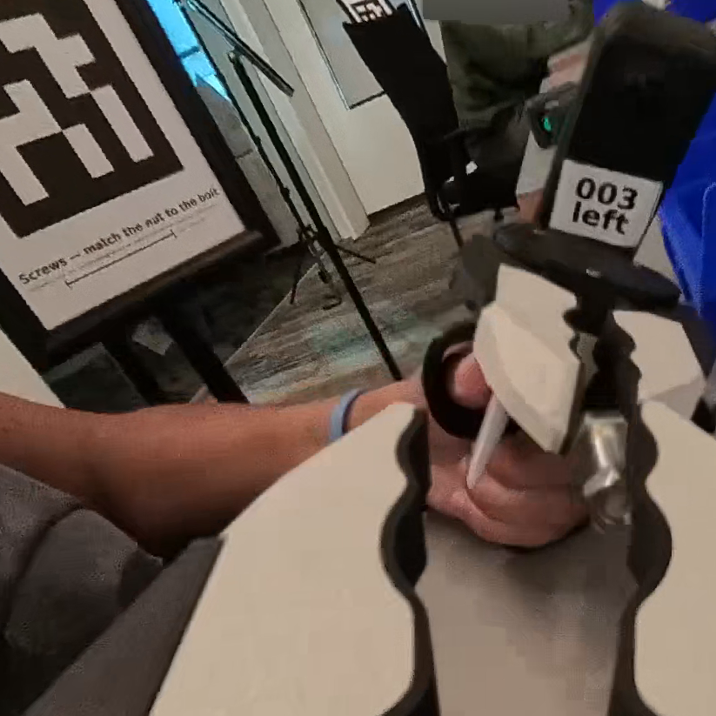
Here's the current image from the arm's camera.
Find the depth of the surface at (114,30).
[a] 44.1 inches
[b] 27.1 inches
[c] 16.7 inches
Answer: b
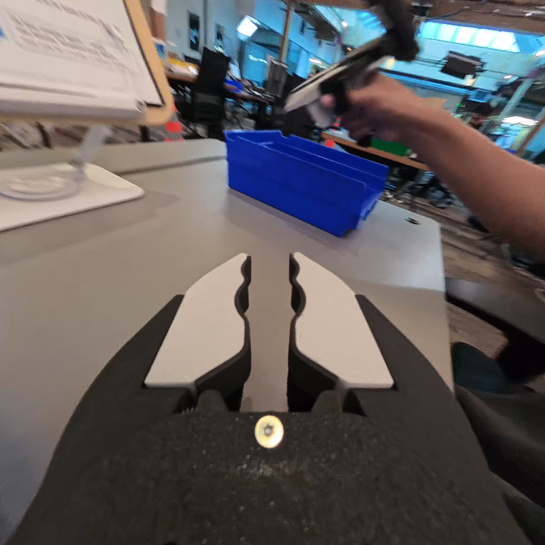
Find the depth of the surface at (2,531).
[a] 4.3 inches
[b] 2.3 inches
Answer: a
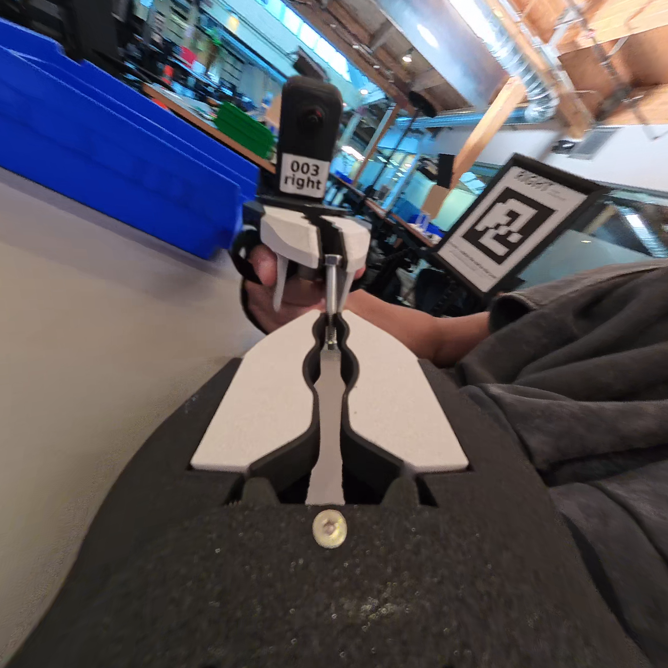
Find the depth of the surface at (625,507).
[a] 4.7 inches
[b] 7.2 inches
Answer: b
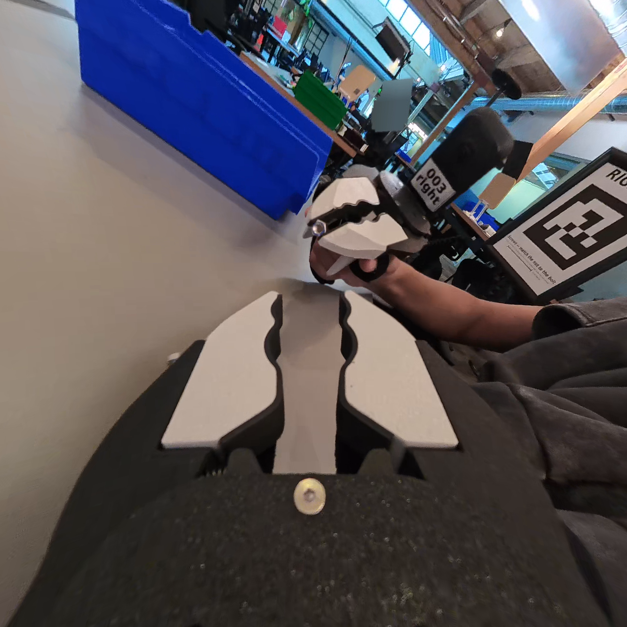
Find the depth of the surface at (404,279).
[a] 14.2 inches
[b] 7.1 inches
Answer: a
